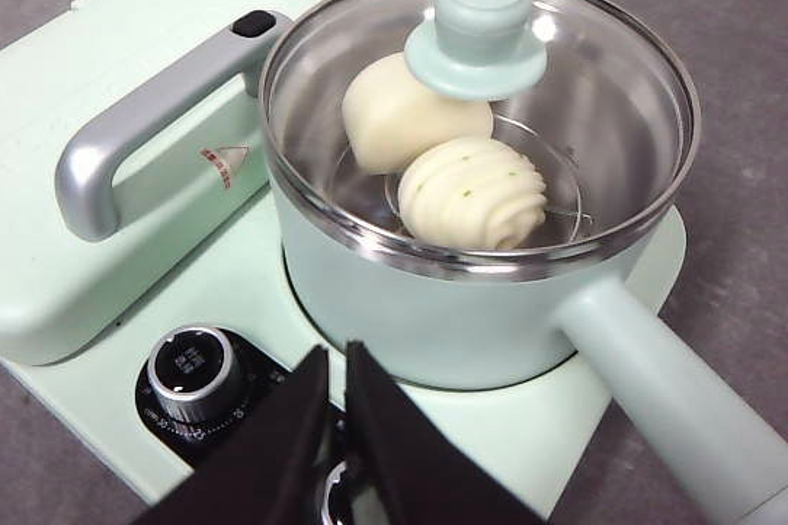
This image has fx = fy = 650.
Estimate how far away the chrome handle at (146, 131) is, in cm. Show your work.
True size: about 13.1 cm
Opposite edges: (62, 214), (269, 12)
Size in pixels = sqrt((269 - 62)^2 + (214 - 12)^2) = 289 px
Depth = focal length * true size / size in pixels = 650 * 13.1 / 289 = 29.5 cm
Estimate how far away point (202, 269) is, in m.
0.303
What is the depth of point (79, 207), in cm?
26.3
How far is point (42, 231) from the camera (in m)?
0.277
